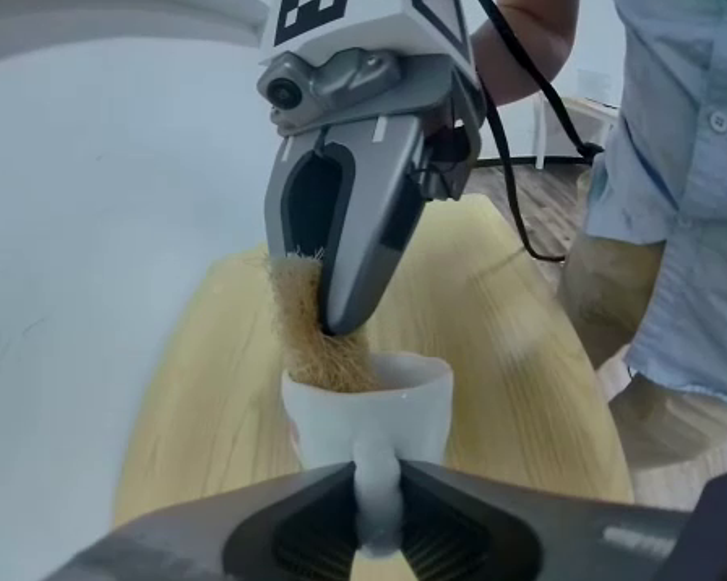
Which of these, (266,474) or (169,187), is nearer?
(266,474)

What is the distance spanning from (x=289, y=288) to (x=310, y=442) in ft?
0.264

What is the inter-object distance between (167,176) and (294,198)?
54.8 cm

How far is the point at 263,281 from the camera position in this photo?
0.415m

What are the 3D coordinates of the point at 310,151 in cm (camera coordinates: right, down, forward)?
(-2.7, -7.3, 12.2)

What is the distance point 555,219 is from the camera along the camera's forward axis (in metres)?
1.335

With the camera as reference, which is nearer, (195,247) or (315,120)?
(315,120)

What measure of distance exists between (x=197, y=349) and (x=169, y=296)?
0.169 m

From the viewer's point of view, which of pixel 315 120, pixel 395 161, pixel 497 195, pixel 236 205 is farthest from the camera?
pixel 497 195

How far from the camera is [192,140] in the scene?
53.6cm

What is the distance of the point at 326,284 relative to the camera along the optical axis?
0.109 m

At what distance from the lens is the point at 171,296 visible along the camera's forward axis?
42.1cm

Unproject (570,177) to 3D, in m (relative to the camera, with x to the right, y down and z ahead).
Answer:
(1.750, -1.049, 1.703)

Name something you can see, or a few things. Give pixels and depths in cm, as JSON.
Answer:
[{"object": "cup", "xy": [406, 403], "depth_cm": 10.8}]

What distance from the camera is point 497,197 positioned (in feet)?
5.147

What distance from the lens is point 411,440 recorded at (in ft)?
0.343

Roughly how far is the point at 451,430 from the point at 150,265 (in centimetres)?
54.7

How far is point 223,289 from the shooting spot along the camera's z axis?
440mm
